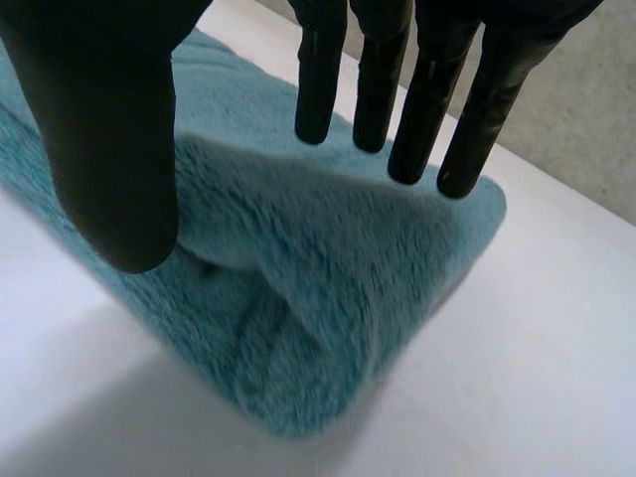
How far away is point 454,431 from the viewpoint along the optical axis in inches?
9.36

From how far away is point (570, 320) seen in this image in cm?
34.6

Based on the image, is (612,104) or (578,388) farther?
(612,104)

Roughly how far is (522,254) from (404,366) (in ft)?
0.694

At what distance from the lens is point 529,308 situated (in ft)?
1.109

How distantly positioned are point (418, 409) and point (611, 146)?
49.8 cm

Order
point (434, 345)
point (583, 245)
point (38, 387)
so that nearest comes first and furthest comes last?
point (38, 387) → point (434, 345) → point (583, 245)

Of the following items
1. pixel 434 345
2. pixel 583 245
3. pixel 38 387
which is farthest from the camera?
pixel 583 245

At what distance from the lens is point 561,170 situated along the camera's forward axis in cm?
56.4

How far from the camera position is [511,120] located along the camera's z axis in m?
0.576

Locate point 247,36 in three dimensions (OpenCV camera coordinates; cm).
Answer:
(-9.7, -28.9, 56.5)

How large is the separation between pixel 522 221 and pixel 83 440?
43.8 centimetres

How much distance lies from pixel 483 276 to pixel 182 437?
0.894ft

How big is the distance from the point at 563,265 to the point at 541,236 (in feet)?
0.133

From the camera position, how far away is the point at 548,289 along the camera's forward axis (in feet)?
1.199

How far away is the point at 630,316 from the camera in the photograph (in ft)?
1.242

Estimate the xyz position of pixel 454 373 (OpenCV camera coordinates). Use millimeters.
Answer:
(95, 94, 266)

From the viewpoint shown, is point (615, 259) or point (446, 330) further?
point (615, 259)

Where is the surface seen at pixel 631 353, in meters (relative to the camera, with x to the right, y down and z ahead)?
(0.279, 0.104, 0.341)

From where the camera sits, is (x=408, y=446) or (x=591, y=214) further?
(x=591, y=214)

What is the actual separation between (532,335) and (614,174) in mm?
360

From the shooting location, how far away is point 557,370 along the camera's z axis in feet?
0.987

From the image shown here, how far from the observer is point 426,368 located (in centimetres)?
25.9
